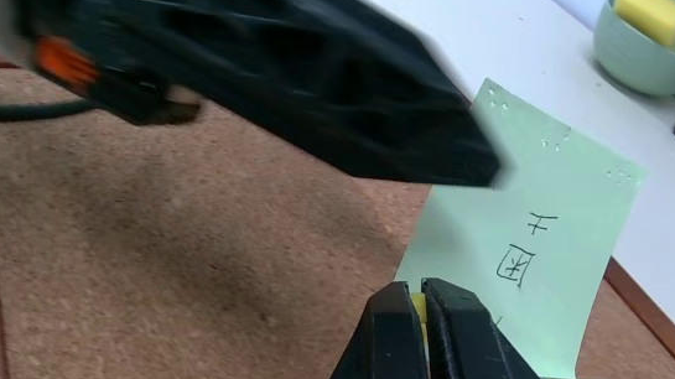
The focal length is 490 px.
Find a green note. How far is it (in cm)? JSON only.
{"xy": [528, 243], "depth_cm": 12.6}
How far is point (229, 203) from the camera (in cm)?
20.3
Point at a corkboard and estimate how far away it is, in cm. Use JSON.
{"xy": [190, 270], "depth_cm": 17.6}
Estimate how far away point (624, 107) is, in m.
0.46
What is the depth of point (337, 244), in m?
0.21
